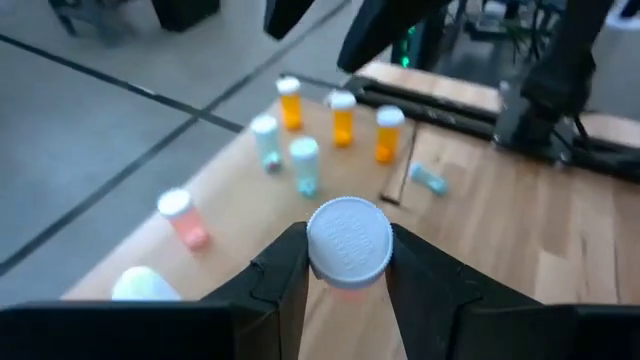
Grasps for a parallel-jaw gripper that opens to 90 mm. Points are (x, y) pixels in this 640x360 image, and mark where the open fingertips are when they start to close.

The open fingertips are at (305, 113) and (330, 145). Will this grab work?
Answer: No

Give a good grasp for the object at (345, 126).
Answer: [[323, 120], [363, 120]]

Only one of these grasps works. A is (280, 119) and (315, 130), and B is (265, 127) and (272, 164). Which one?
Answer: B

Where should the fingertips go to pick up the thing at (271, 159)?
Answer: [[249, 141], [288, 150]]

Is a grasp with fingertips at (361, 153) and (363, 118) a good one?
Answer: No

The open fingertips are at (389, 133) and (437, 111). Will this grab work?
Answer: No

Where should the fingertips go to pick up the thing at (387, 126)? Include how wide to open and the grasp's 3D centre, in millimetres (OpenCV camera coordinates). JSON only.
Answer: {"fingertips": [[361, 151], [412, 126]], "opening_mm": 73, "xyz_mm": [72, -48, 355]}

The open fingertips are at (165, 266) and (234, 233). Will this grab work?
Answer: No

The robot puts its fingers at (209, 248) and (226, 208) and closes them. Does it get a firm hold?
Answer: No

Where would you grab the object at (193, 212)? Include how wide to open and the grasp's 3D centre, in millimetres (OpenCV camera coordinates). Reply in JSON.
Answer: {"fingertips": [[161, 237], [210, 209]], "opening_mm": 47, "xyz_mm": [-121, 36, 288]}

